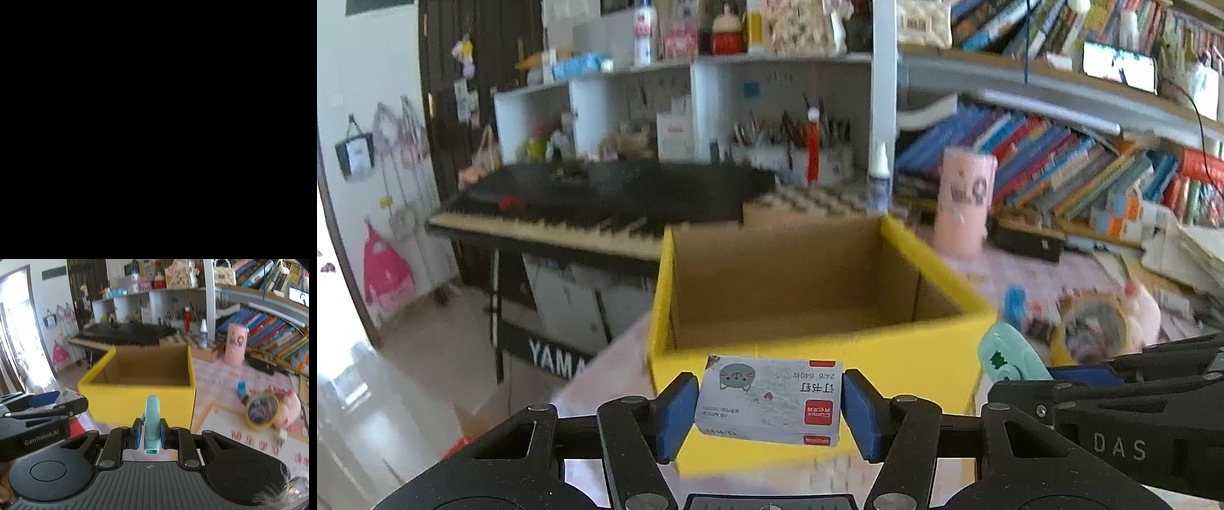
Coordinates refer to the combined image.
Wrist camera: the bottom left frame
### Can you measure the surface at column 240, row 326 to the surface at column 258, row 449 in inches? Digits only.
16.9

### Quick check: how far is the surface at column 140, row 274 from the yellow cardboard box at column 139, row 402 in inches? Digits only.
46.8

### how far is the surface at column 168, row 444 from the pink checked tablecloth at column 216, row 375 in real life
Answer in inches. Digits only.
17.5

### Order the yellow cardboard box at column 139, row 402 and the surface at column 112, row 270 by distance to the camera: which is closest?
yellow cardboard box at column 139, row 402

